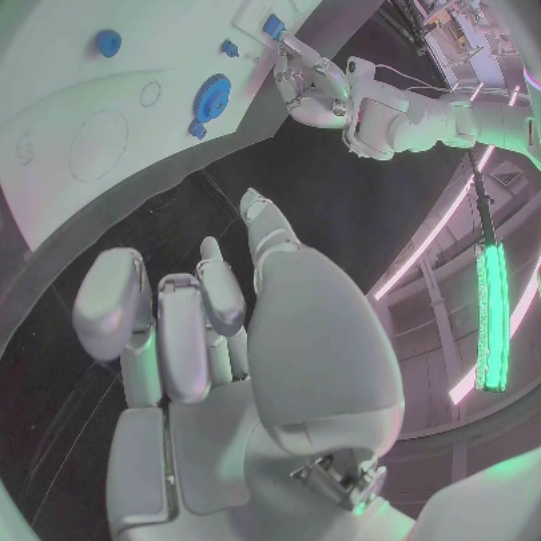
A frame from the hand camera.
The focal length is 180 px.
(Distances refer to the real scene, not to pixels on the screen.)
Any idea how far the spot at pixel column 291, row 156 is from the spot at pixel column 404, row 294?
I get 2532mm.

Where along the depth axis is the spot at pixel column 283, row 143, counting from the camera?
The spot at pixel column 283, row 143 sits about 745mm away.

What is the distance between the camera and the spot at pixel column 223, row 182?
Maybe 833mm.

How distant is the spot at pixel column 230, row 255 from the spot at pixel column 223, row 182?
It's about 298mm.

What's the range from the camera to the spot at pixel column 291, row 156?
768mm, roughly.

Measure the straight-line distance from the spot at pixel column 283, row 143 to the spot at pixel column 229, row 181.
roughly 301mm

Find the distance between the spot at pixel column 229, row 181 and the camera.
832mm from the camera.

